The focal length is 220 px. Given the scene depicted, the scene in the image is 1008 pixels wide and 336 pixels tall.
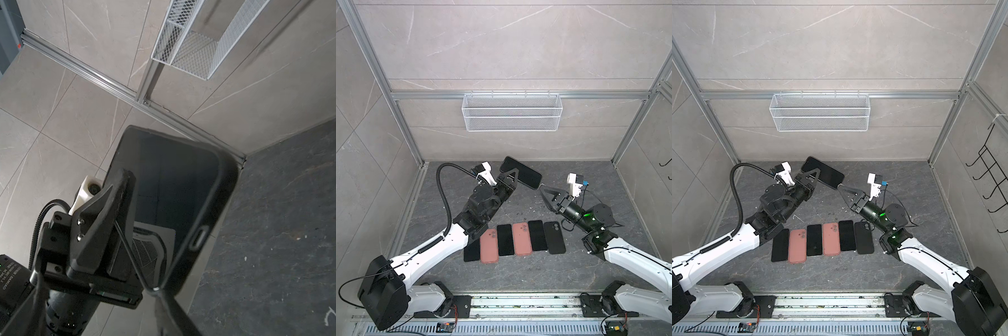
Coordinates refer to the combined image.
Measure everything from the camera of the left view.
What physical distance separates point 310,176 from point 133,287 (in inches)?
20.04

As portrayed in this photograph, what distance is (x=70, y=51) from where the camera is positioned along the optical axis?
2.473ft

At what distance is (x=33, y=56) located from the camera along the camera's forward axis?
0.751 metres

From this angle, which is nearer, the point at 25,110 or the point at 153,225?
the point at 153,225

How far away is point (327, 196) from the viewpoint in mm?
509

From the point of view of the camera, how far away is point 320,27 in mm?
494

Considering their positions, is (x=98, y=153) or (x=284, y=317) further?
(x=98, y=153)

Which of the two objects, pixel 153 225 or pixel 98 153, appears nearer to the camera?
pixel 153 225

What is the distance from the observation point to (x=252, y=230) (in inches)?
24.66

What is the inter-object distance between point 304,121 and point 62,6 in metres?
0.726

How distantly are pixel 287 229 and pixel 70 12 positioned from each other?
0.770 m

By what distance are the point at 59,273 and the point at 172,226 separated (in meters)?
0.111

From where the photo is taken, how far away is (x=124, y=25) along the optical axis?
596mm

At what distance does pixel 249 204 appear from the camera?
0.695 metres

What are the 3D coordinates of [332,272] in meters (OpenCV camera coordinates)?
(0.240, 0.153, 0.425)

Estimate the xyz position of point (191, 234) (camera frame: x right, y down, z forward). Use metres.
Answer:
(0.008, 0.026, 0.098)

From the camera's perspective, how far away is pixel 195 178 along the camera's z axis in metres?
0.107
